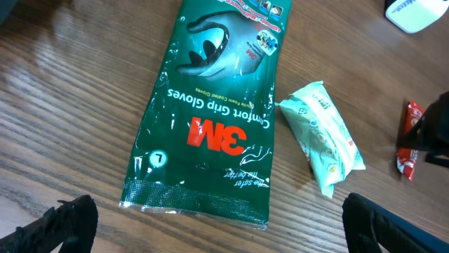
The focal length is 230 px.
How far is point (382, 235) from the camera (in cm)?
6.8
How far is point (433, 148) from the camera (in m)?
0.278
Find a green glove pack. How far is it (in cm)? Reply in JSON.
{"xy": [198, 174], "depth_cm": 21.2}
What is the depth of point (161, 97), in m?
0.218
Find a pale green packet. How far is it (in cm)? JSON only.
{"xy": [309, 109], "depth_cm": 25.3}
